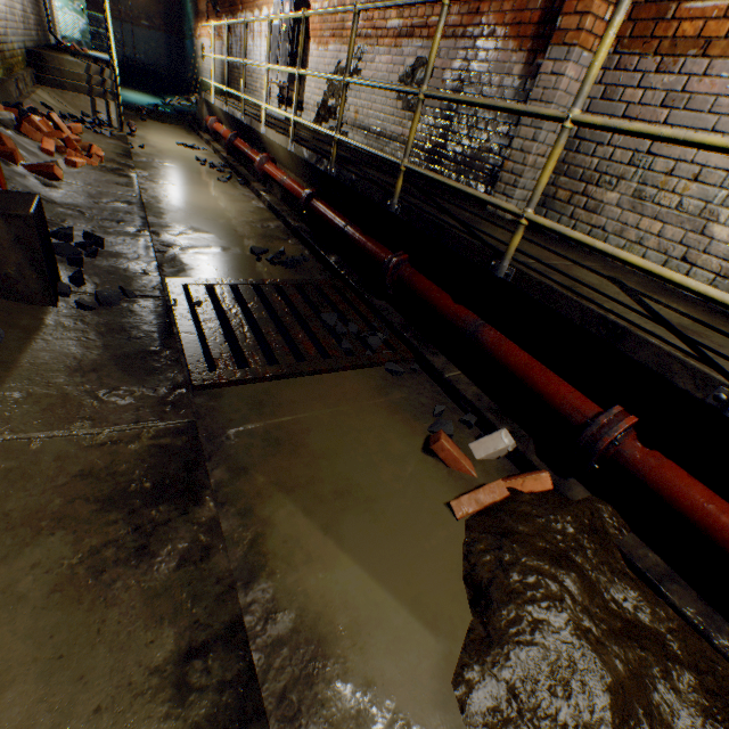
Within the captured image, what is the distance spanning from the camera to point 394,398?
2471 mm

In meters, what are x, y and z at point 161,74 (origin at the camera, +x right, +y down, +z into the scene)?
(-10.49, -14.95, 18.80)

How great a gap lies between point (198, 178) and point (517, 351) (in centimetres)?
607

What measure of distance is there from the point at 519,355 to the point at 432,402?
2.13ft

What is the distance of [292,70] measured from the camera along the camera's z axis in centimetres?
434

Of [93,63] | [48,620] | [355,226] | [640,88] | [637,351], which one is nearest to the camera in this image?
[48,620]

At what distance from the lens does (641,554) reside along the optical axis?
1.73m

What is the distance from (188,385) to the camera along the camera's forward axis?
6.95 ft

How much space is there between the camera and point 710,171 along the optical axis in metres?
2.39

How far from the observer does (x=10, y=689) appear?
89 centimetres

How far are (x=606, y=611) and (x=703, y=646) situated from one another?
0.39 metres

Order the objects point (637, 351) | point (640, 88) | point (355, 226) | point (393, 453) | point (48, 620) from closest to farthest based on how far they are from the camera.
point (48, 620)
point (637, 351)
point (393, 453)
point (640, 88)
point (355, 226)

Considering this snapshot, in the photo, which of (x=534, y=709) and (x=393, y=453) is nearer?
(x=534, y=709)

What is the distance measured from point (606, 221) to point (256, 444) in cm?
314

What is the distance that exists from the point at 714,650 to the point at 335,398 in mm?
2041

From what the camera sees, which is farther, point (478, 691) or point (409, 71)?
point (409, 71)

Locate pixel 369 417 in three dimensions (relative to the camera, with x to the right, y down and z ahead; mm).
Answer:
(32, 328, 2256)

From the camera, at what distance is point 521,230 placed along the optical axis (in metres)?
2.05

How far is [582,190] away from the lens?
3068 mm

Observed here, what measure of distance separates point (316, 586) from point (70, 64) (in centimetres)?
1072

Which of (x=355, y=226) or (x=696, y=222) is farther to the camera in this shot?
(x=355, y=226)

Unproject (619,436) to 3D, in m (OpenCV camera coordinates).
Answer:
(1.23, 0.35, 1.76)

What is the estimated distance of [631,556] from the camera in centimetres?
171
